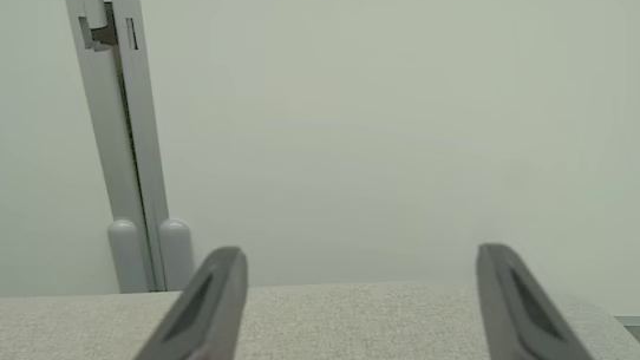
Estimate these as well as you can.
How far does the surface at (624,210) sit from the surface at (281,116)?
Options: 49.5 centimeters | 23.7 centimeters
49.5 centimeters

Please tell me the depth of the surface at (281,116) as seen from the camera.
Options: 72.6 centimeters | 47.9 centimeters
72.6 centimeters

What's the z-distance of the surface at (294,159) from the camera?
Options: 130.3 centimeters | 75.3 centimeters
75.3 centimeters

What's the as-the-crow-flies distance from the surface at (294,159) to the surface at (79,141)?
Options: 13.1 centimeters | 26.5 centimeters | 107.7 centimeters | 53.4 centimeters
26.5 centimeters

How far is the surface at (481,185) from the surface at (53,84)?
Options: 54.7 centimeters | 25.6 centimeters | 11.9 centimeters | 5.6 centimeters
54.7 centimeters

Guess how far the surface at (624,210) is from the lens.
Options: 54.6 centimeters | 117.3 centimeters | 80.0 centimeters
80.0 centimeters

